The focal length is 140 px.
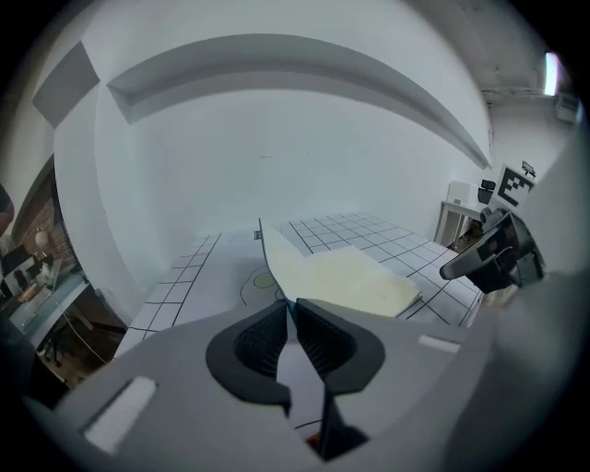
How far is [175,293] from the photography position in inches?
9.37

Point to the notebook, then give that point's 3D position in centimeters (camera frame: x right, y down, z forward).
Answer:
(345,281), at (9.8, 9.1, 24.8)

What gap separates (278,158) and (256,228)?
11.94 inches

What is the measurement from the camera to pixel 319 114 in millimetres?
481

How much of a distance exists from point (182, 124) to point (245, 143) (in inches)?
10.80

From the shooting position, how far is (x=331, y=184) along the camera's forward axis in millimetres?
614

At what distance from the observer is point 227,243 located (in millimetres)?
457

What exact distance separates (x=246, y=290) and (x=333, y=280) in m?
0.17

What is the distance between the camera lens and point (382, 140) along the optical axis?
0.59 meters

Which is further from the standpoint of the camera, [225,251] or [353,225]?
[353,225]

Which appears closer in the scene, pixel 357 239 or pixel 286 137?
pixel 357 239

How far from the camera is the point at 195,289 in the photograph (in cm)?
25.5

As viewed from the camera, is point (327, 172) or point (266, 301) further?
point (327, 172)

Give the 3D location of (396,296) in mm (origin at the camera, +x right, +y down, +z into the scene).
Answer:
(176, 107, 193)

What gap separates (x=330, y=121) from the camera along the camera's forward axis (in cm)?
50.2

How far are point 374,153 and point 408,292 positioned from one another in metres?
0.70

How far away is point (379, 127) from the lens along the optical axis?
0.56 metres

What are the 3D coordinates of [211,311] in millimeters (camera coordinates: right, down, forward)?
(-145, 137, 206)
